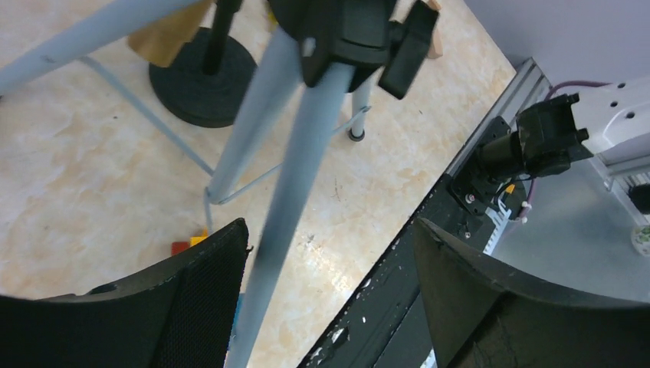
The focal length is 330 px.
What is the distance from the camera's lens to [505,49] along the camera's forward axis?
691 mm

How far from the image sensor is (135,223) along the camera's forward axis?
0.29 metres

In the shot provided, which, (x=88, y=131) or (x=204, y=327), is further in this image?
(x=88, y=131)

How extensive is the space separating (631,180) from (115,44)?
98.3 centimetres

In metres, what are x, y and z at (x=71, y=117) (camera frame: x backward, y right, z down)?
(-0.291, -0.230, -0.059)

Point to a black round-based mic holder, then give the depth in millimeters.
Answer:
[201, 80], 335 millimeters

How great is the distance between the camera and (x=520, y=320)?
2.54 inches

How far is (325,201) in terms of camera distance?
38.4 cm

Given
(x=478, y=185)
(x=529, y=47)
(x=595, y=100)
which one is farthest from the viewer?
(x=529, y=47)

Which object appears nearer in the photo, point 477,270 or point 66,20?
point 477,270

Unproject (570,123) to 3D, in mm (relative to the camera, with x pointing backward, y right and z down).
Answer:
(-382, 280, -70)

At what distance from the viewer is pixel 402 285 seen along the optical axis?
0.40 metres

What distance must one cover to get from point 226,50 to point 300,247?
227 mm

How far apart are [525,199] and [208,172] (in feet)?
1.62

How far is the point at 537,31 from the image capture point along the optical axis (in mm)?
635

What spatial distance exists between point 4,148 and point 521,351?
367 millimetres

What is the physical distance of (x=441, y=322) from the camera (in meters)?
0.11

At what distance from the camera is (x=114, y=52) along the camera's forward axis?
1.052 ft
